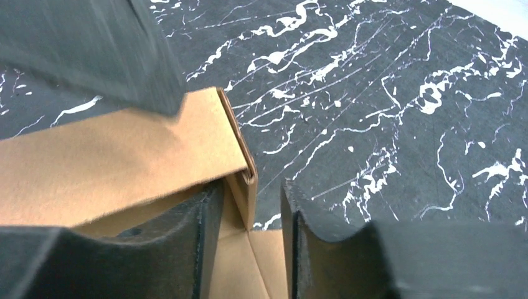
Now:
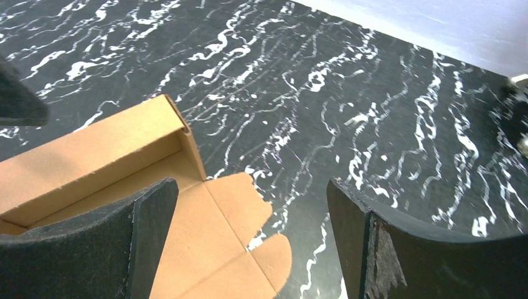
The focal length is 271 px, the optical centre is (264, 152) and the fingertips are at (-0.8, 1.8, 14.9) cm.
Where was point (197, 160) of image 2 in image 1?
[250, 211]
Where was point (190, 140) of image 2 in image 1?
[250, 189]
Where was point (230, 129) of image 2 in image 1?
[297, 149]
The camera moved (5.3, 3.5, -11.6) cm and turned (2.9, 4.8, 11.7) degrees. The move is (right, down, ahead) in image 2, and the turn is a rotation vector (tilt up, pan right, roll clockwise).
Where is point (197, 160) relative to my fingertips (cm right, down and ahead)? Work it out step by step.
Same point in image 1: (250, 211)
Lens distortion: small
With the camera's turn undone = (250, 211) rotated by (-2.9, -4.8, -11.7) degrees = (241, 230)
Shift in y = 230 − 160 = 70 px
Pixels from centre = 230 − 152 = 78 px
Depth = (focal length × move down − pixels from centre × move ahead) / shift = (271 × 3.5 − 78 × (-11.6)) / 70 = (948.5 − (-904.8)) / 70 = 1853.3 / 70 = 26.5 cm
Right of the camera = (x − centre x) × depth / focal length = (197 − 264) × 26.5 / 271 = -6.6 cm
Down from the camera = (y − centre y) × depth / focal length = (160 − 152) × 26.5 / 271 = 0.8 cm
Offset = (right, down, depth) − fingertips = (-6.6, 0.8, 26.5) − (-0.8, 1.8, 14.9) = (-5.8, -1.0, 11.6) cm
Would the fingertips close on that exact spot? no
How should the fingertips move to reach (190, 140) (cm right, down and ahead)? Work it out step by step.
Same point in image 1: (250, 189)
Lens distortion: small
With the camera's turn undone = (250, 189) rotated by (-2.9, -4.8, -11.7) degrees = (236, 208)
Shift in y = 208 − 140 = 68 px
Pixels from centre = 208 − 152 = 56 px
Depth = (focal length × move down − pixels from centre × move ahead) / shift = (271 × 3.5 − 56 × (-11.6)) / 68 = (948.5 − (-649.6)) / 68 = 1598.1 / 68 = 23.5 cm
Right of the camera = (x − centre x) × depth / focal length = (190 − 264) × 23.5 / 271 = -6.4 cm
Down from the camera = (y − centre y) × depth / focal length = (140 − 152) × 23.5 / 271 = -1.0 cm
Offset = (right, down, depth) − fingertips = (-6.4, -1.0, 23.5) − (-0.8, 1.8, 14.9) = (-5.6, -2.8, 8.6) cm
Would the fingertips close on that exact spot? no
